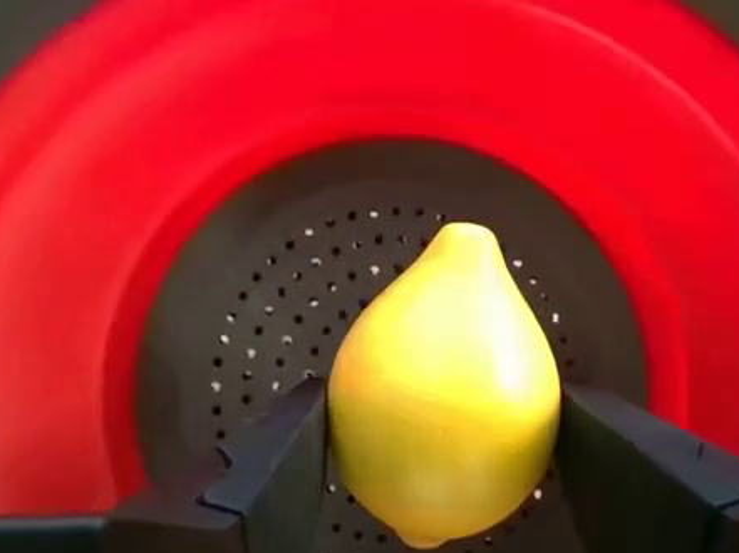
need width of the lemon at (443, 384)
Measure in cm. Roughly is fine. 5
Give me the range from the camera to the lemon at (443, 384). Measure in cm. Roughly is fine. 8
